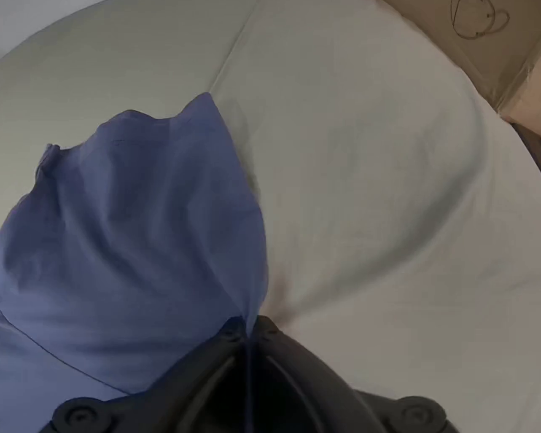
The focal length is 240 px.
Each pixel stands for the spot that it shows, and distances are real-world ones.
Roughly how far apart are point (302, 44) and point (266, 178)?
18.6 centimetres

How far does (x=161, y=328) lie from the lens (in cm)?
10.6

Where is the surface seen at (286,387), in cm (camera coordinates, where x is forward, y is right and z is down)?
(6.5, 0.7, 5.5)

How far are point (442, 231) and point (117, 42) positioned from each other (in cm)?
40.9

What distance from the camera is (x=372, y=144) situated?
15.8 cm

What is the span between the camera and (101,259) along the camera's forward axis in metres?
0.116

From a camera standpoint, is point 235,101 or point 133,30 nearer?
point 235,101

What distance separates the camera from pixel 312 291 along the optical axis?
11.4cm

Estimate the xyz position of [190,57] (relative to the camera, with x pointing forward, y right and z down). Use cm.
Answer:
(19.5, -7.5, -15.8)

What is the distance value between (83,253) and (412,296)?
0.645 feet

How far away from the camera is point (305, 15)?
26.3cm

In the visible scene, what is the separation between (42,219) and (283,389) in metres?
0.184

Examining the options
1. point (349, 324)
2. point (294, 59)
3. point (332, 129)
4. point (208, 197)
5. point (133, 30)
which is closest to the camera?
point (349, 324)

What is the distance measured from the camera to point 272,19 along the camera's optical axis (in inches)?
9.71

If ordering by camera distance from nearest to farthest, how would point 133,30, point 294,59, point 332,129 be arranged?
point 332,129 → point 294,59 → point 133,30

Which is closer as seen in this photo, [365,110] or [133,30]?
[365,110]

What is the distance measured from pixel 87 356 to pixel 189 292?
0.076 meters

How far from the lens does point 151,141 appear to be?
147mm

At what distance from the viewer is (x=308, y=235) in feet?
0.416

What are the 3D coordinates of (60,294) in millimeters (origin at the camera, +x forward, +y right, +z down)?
(102, -126, 47)

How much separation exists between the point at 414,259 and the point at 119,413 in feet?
0.501

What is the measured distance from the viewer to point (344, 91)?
0.600ft

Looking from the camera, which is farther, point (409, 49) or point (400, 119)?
point (409, 49)
